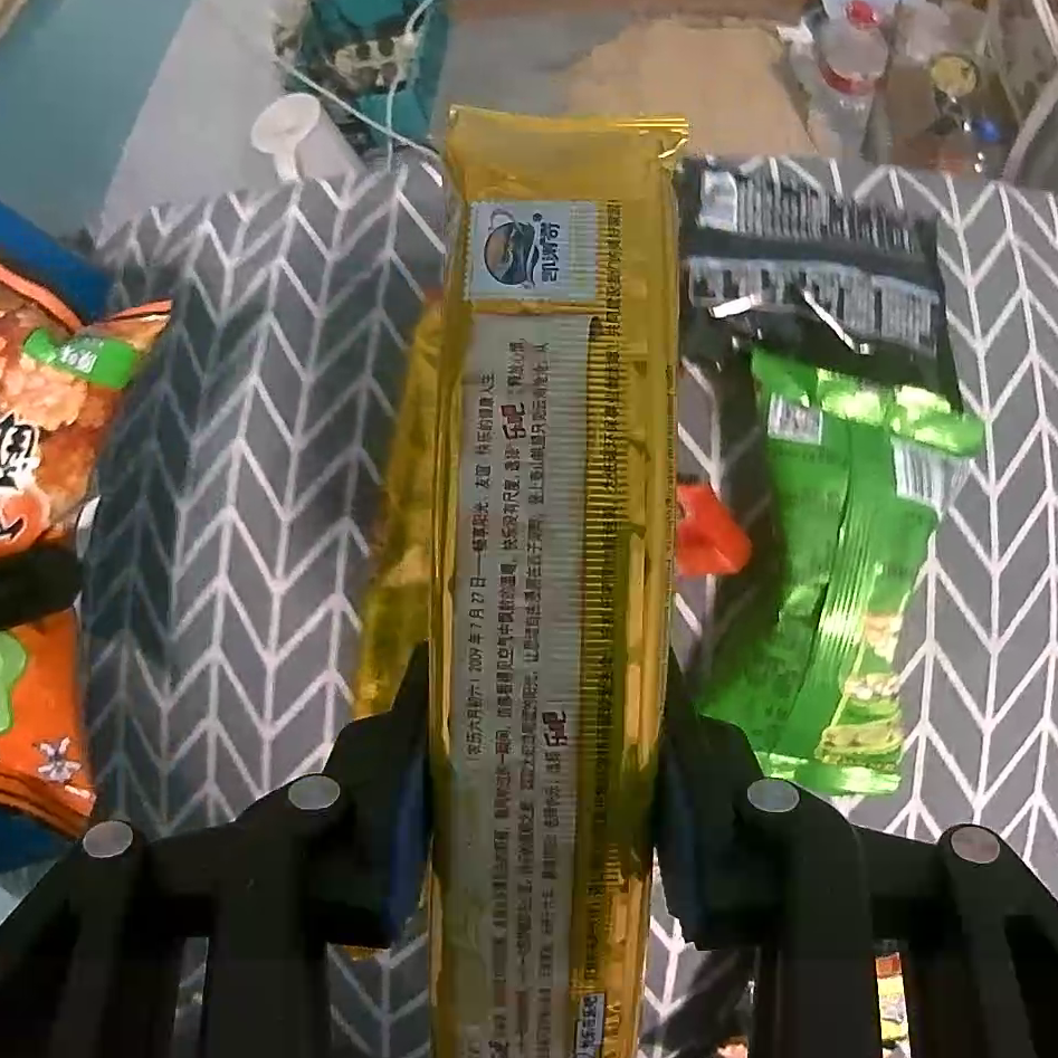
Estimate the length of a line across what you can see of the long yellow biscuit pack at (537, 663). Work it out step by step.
Physical size ≈ 3.2 cm
Endpoints: (432, 662), (664, 666)
Apparent size = sqrt((664 - 432)^2 + (666 - 662)^2) = 232 px
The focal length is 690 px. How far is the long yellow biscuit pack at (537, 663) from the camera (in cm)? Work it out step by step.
Depth = focal length * physical size / apparent size = 690 * 3.2 / 232 = 9.5 cm
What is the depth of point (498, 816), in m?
0.089
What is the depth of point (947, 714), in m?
0.204
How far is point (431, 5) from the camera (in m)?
1.067
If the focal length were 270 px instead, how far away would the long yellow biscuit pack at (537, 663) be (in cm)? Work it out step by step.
Depth = focal length * physical size / apparent size = 270 * 3.2 / 232 = 3.7 cm
